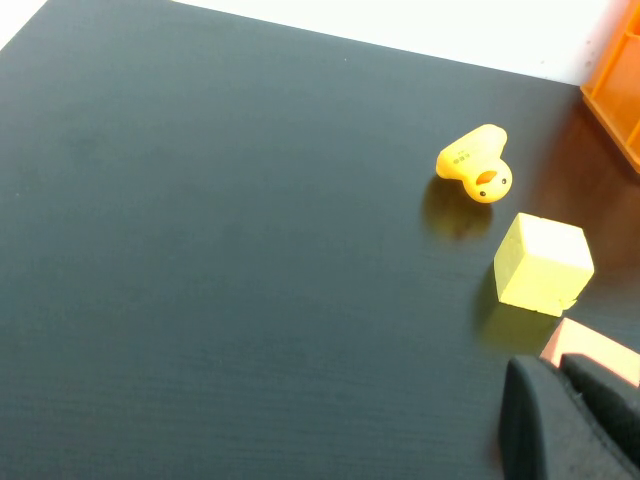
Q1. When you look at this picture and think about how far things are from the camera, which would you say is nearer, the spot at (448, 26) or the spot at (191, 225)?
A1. The spot at (191, 225).

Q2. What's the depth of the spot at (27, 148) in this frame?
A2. Around 346 mm.

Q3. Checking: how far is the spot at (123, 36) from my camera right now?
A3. Around 477 mm.

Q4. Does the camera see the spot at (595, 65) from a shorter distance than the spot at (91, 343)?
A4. No.

